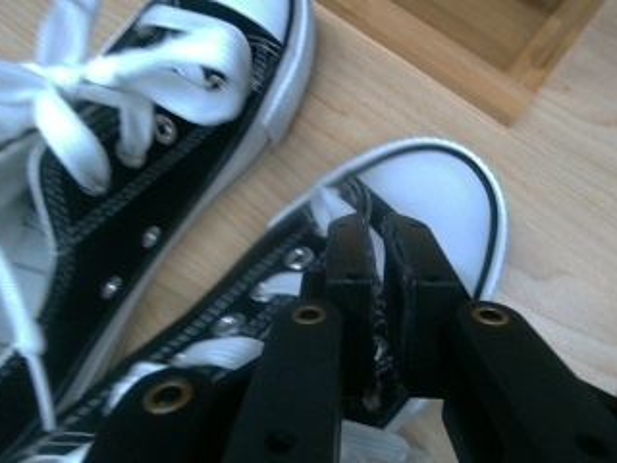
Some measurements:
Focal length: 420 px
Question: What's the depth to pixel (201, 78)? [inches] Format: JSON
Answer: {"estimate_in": 5.9}

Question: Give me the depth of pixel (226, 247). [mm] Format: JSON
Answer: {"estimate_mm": 197}

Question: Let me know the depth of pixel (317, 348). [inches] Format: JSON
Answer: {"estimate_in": 2.6}

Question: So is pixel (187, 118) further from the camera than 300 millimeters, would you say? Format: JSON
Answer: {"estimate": false}

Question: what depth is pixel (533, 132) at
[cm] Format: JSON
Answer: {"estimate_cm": 21.7}

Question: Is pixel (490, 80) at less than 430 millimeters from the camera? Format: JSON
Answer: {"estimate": true}

